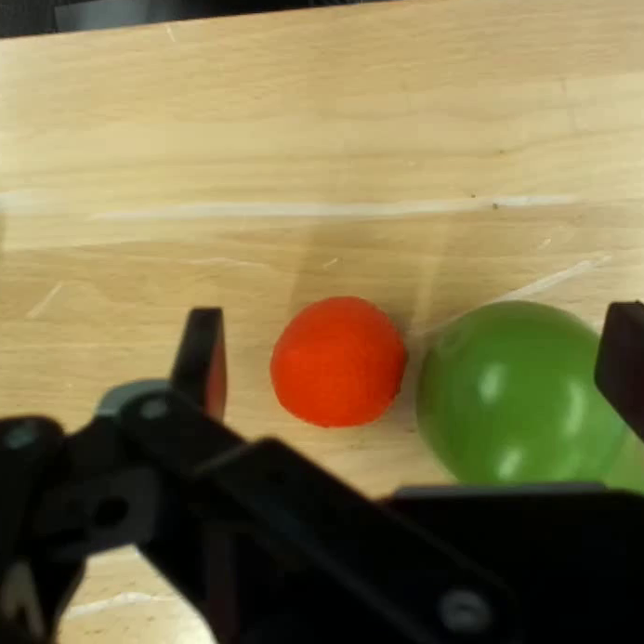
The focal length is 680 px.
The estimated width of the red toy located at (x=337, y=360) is 44 millimetres.
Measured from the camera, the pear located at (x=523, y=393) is 197 millimetres away.
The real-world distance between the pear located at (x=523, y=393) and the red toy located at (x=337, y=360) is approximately 56 millimetres.
